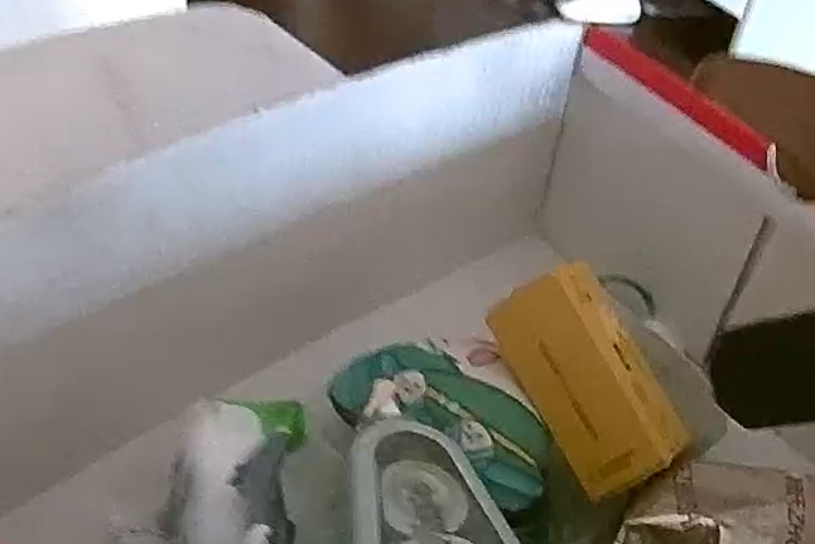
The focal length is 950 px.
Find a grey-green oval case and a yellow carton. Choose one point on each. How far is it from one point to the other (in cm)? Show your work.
Grey-green oval case: pixel (442, 542), depth: about 25.8 cm
Yellow carton: pixel (589, 383), depth: about 29.4 cm
Offset in the image plane: about 6.2 cm
Depth offset = 29.4 - 25.8 = 3.6 cm
Straight-line distance = sqrt(offset in the image plane^2 + depth offset^2) = sqrt(6.2^2 + 3.6^2) = 7.2 cm
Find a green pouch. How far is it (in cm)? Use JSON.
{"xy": [454, 402], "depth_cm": 29.8}
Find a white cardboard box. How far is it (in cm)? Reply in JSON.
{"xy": [240, 237], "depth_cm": 29.7}
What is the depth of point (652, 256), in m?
0.374
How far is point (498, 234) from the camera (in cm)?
40.4
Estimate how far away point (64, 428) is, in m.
0.286
